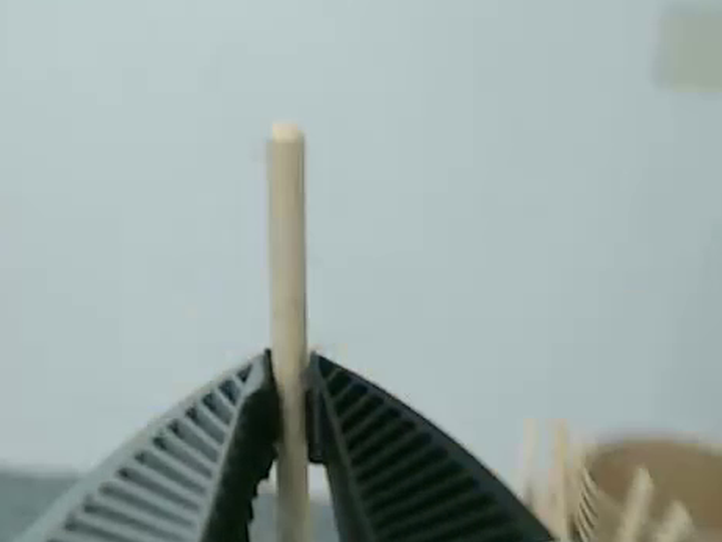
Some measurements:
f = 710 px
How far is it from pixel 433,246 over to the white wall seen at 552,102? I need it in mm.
Around 134 mm.
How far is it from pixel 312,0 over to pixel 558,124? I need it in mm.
Around 195 mm.
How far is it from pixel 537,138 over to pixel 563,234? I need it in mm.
Around 74 mm.
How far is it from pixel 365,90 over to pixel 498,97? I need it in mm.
Around 95 mm.
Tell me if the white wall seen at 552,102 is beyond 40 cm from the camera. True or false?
True
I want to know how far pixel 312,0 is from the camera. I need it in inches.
19.3 in or so.
